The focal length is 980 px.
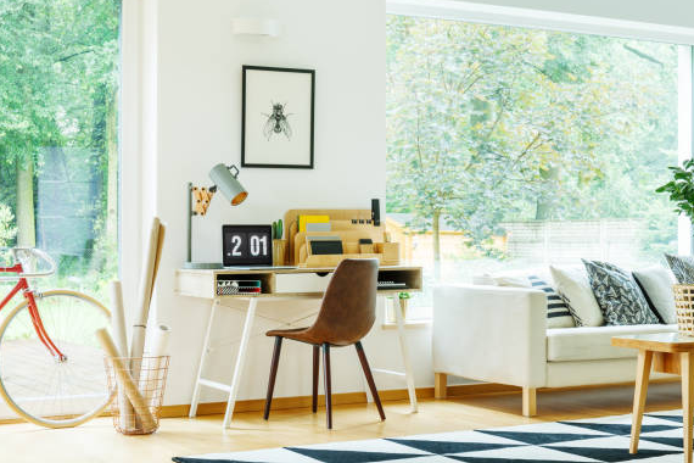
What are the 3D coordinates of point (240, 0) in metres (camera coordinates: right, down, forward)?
(-0.55, -1.19, 5.09)

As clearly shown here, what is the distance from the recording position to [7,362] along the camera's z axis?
15.1 feet

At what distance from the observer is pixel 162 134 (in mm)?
4886

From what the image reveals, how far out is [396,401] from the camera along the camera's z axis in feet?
17.7

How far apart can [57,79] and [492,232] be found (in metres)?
2.70

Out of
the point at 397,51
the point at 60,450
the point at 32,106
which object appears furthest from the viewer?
the point at 397,51

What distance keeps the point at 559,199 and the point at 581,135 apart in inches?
17.5

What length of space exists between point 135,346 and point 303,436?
90 centimetres

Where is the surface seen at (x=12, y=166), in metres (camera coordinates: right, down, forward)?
(-1.62, -0.32, 4.77)

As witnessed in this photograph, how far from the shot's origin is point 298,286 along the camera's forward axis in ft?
15.3

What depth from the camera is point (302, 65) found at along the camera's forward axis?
5241mm

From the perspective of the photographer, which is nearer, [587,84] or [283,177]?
[283,177]

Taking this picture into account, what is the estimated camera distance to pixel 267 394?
4.88 meters

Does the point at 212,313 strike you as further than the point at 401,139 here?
No

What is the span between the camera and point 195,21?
4.97m

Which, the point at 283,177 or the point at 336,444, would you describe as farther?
the point at 283,177

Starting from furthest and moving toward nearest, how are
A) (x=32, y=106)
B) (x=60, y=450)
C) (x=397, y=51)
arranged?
(x=397, y=51)
(x=32, y=106)
(x=60, y=450)

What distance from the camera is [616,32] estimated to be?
6.48 metres

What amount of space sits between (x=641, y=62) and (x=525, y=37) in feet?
3.24

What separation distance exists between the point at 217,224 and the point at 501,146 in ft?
6.46

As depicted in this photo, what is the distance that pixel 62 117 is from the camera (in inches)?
192

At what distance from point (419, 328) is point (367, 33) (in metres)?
1.67

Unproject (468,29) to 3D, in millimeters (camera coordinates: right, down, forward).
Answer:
(740, -1231, 5997)
